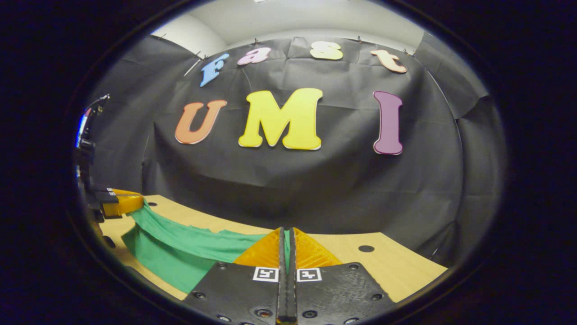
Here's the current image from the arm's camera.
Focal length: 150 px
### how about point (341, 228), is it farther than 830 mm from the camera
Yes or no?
no

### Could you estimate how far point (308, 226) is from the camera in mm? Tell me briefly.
Depth: 520 mm.

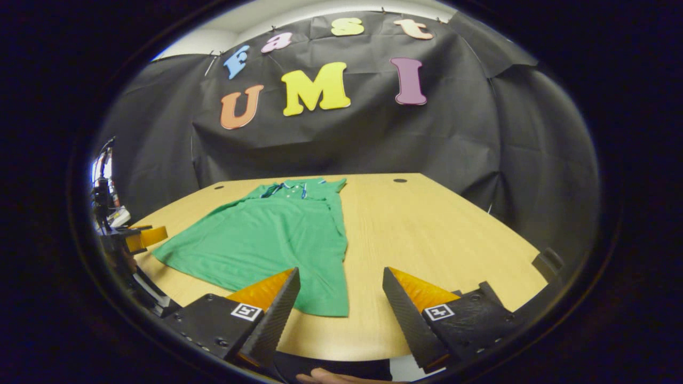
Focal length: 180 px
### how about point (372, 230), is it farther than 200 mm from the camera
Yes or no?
yes

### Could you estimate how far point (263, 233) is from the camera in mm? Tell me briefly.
Depth: 311 mm.

